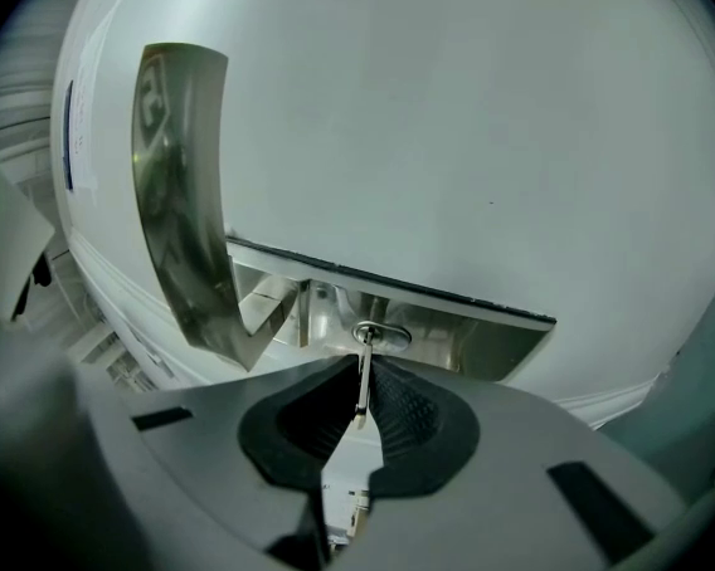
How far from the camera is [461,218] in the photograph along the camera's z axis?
8.2 cm

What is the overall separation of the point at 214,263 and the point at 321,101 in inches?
3.51

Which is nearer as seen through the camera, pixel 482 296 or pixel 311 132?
pixel 311 132

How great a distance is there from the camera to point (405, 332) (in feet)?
0.379

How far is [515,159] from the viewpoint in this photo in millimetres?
61

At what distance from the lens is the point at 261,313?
0.382 ft

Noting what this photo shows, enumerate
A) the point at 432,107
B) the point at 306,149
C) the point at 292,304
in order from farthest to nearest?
the point at 292,304 > the point at 306,149 > the point at 432,107

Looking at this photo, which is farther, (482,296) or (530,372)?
(530,372)

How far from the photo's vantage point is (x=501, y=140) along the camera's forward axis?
0.058 meters

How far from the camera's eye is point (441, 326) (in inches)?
4.30

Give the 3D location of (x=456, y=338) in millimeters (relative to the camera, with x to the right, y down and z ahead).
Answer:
(64, 36, 113)

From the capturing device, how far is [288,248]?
0.111 metres

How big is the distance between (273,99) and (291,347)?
0.180m

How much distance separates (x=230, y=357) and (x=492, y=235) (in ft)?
0.504

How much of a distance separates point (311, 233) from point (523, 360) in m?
0.184

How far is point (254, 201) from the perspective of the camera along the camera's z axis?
100 mm

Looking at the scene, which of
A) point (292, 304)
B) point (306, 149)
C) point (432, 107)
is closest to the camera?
point (432, 107)

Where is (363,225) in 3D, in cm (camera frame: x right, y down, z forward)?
(0.3, -3.1, 9.5)

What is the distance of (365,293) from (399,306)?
0.068 feet

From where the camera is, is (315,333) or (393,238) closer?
(393,238)

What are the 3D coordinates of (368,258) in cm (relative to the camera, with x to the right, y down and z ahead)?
(0.6, -1.5, 10.4)

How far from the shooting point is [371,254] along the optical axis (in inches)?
4.04

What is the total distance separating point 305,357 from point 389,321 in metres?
0.096
